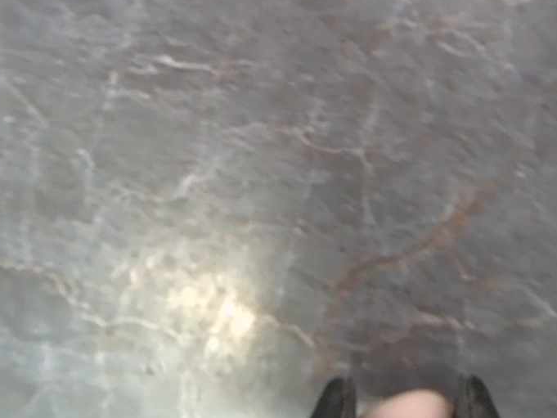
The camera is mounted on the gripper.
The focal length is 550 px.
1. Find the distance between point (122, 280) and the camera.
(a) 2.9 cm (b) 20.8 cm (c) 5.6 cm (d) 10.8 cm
(d) 10.8 cm
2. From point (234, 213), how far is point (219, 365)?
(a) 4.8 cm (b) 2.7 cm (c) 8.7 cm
(b) 2.7 cm
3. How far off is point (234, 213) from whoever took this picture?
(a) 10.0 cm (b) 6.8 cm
(a) 10.0 cm
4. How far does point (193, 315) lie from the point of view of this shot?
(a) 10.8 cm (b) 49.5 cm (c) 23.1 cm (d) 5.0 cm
(a) 10.8 cm
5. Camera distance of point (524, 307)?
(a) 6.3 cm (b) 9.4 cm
(b) 9.4 cm
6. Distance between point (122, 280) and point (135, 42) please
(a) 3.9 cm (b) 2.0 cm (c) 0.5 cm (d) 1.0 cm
(a) 3.9 cm
